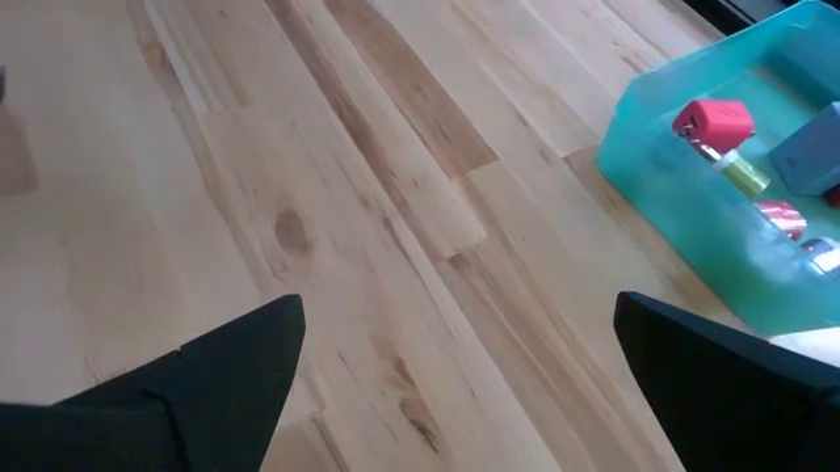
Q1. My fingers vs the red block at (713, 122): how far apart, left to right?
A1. Right 19.8 centimeters

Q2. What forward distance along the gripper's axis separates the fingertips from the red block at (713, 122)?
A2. 22.5 centimeters

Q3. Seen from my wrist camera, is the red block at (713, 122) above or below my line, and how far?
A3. Up 2.5 centimeters

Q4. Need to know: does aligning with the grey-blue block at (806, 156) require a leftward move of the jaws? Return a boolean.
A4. False

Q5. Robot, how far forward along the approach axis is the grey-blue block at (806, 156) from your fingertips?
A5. 22.7 centimeters

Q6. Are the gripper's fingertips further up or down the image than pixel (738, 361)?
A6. Up

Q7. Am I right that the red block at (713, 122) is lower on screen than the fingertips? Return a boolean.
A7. False

